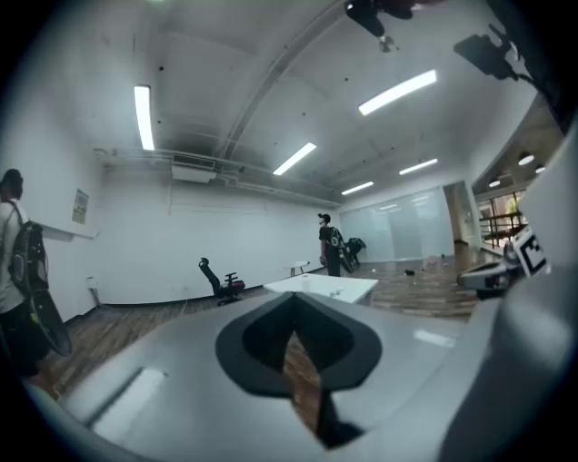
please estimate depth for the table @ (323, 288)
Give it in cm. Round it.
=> Looks like 101 cm.
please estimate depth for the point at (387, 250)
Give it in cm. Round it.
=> Looks like 417 cm.
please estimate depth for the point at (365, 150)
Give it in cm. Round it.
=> Looks like 325 cm.
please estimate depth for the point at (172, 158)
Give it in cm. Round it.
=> Looks like 189 cm.
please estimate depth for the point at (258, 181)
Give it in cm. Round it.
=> Looks like 362 cm.
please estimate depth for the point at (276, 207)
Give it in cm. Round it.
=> Looks like 406 cm.
